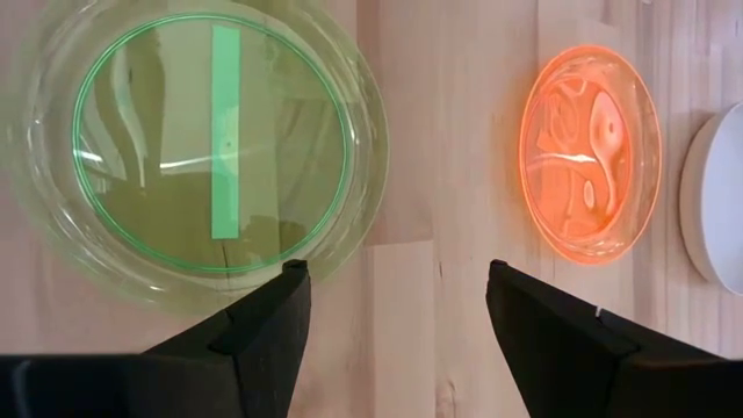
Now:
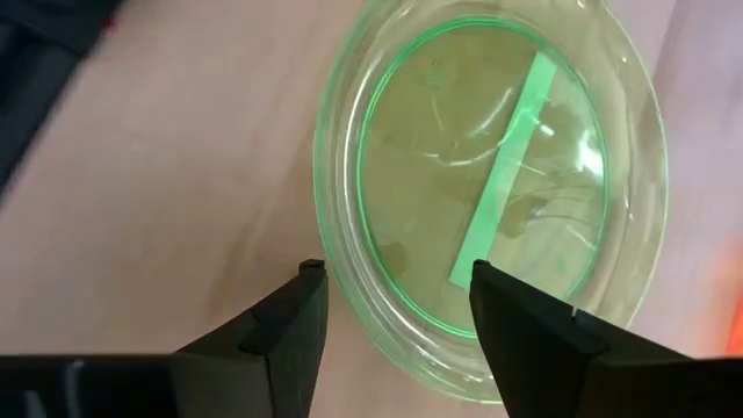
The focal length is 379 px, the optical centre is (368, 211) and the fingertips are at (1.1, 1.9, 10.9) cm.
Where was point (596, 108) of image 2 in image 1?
[305, 37]
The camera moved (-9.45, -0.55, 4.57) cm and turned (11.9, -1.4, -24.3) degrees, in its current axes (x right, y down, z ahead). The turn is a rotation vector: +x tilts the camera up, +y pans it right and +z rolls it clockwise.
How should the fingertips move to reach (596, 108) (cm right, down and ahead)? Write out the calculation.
In image 1: (305, 37)
Lens distortion: small
Corrected for the turn = (305, 37) rotated by (-11.9, 1.4, 24.3) degrees = (374, 116)
Disparity in x = 374 - 596 = -222 px
Pixels from centre = 374 - 368 = 6 px
Depth = (focal length * move right - pixels from centre * move ahead) / disparity = (379 * (-9.45) - 6 * 4.57) / (-222) = (-3581.55 - 27.42) / (-222) = -3608.97 / (-222) = 16.3 cm
Right of the camera = (x - centre x) * depth / focal length = (596 - 368) * 16.3 / 379 = 9.8 cm
Down from the camera = (y - centre y) * depth / focal length = (108 - 211) * 16.3 / 379 = -4.4 cm
From the fingertips = (right, down, depth) - fingertips = (9.8, -4.4, 16.3) - (1.1, 1.9, 10.9) = (8.7, -6.3, 5.4) cm
Is that point where the fingertips would close? no
